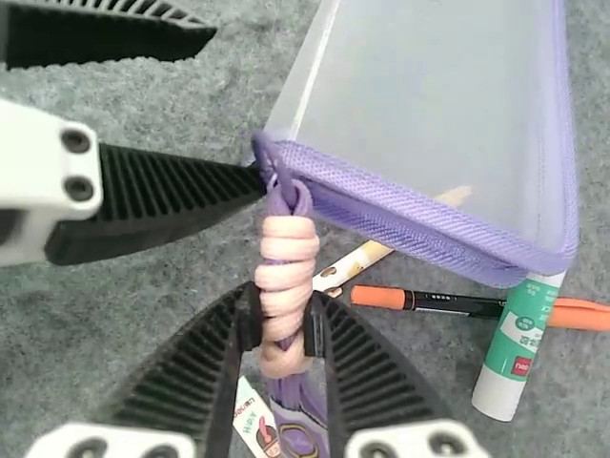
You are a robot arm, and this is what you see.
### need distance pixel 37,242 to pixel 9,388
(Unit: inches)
Looks like 5.6 inches.

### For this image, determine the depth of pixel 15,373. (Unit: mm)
Its depth is about 196 millimeters.

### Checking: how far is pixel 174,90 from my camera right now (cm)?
Looks like 22.9 centimeters.

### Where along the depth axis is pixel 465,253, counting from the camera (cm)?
About 15.8 centimeters.

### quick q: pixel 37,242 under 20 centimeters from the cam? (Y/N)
Y

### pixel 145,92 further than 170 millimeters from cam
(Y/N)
Y

